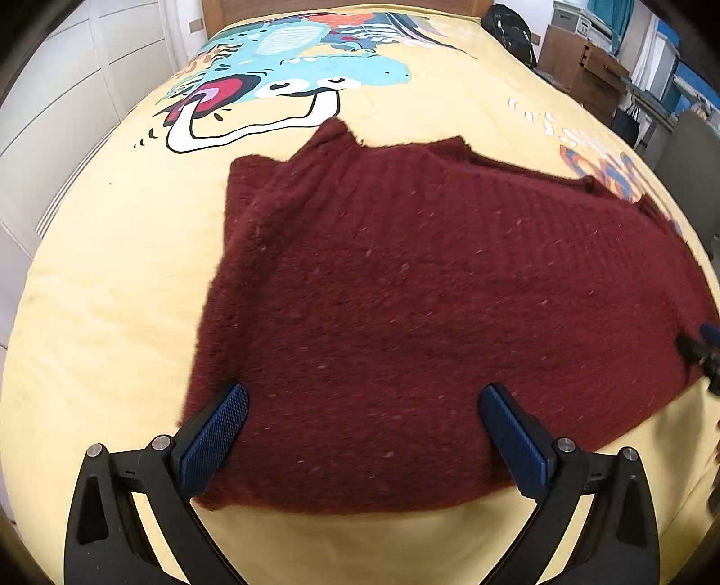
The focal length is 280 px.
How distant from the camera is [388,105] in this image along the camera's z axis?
27.7cm

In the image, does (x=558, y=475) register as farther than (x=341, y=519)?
No

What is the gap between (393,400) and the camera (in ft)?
0.37

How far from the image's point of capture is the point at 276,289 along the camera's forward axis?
132 millimetres

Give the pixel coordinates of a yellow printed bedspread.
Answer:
(112, 293)

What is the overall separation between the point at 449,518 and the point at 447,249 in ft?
0.46

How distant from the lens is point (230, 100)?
0.31 meters

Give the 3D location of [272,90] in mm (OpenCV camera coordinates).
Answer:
(-135, -322, 313)

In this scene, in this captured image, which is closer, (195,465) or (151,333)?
(195,465)

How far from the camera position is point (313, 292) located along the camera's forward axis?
132mm

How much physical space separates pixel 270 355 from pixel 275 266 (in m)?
0.04

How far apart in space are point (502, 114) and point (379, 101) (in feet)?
0.61

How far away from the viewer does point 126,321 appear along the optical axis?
0.15m

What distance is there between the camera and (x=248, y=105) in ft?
0.95

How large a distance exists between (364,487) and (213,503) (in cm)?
7.7

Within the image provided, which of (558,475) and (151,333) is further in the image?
(151,333)

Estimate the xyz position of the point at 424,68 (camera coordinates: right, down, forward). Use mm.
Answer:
(125, -468, 393)

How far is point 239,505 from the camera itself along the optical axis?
0.10 metres

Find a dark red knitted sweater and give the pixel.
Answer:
(405, 315)
